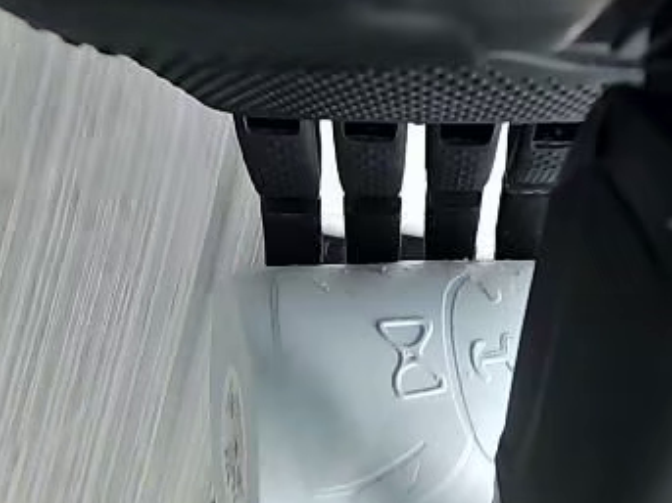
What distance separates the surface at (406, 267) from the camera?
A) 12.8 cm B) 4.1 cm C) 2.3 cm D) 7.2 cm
A
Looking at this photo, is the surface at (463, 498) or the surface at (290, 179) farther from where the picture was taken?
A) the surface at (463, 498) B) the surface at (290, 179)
B
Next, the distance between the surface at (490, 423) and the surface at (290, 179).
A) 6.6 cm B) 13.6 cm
A
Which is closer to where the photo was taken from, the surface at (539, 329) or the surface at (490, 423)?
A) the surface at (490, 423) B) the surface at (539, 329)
B
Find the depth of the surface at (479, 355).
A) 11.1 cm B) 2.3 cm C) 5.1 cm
A
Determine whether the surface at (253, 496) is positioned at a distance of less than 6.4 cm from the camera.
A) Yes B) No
B
